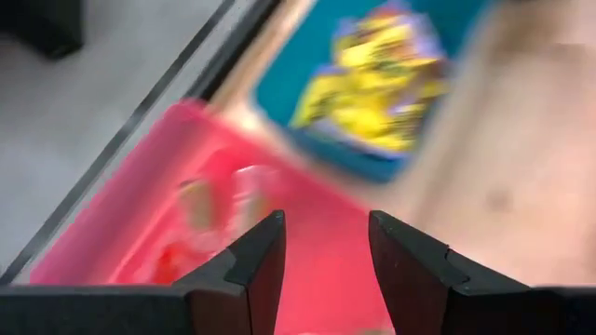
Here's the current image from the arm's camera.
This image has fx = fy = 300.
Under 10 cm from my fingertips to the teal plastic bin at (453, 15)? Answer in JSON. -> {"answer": false}
